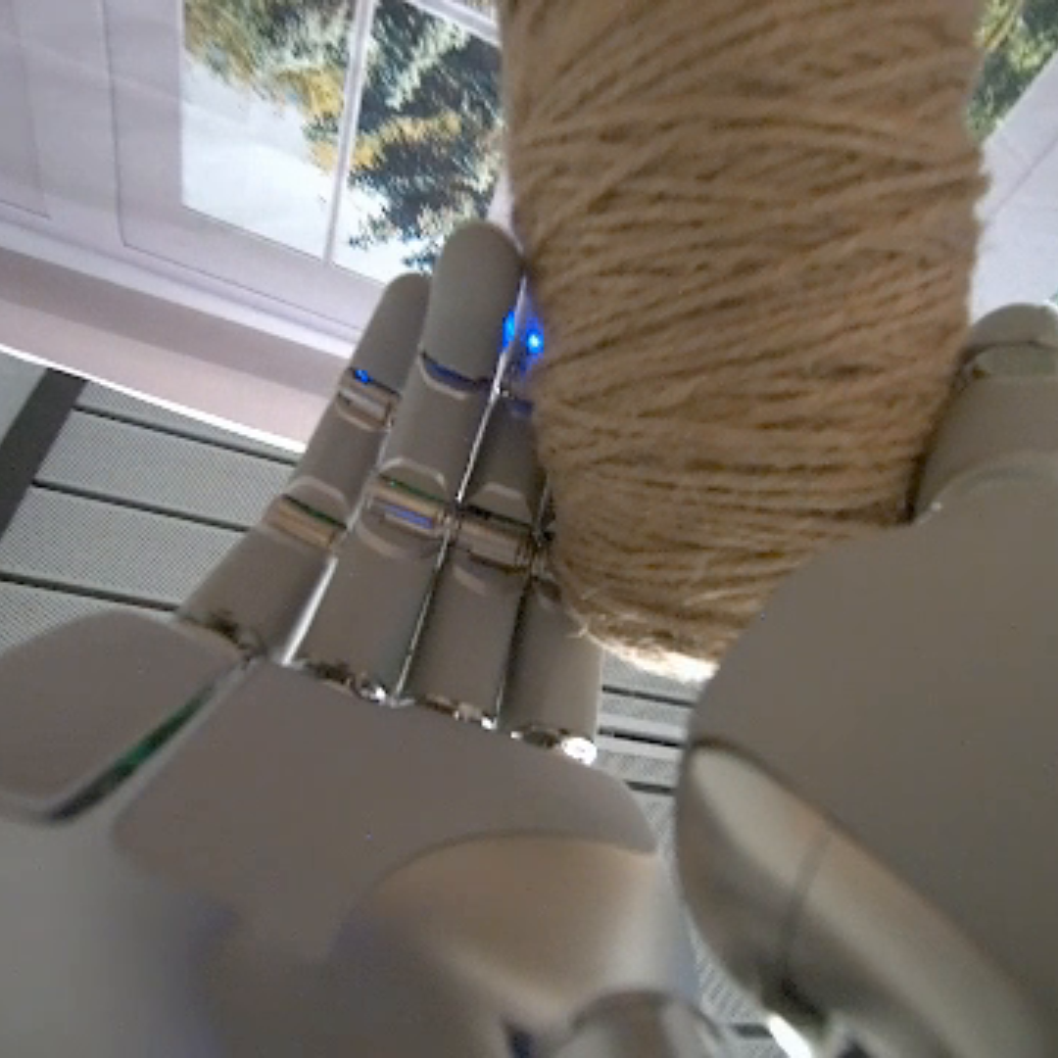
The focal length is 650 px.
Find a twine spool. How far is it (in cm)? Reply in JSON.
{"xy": [745, 151], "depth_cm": 7.9}
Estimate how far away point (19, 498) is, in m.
1.241
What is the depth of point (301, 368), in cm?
65.2
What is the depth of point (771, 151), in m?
0.078
